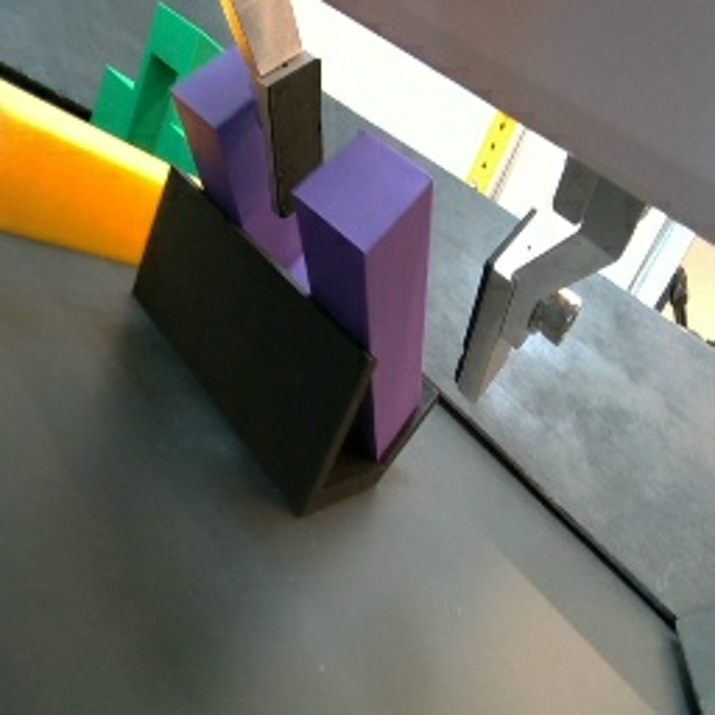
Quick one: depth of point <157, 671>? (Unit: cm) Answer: Approx. 8.7 cm.
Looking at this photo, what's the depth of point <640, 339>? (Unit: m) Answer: Approx. 0.380 m.
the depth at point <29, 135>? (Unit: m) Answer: Approx. 0.170 m.
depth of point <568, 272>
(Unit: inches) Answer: Approx. 3.6 in.
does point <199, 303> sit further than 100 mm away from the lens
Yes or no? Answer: Yes.
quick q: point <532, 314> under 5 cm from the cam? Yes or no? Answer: No.
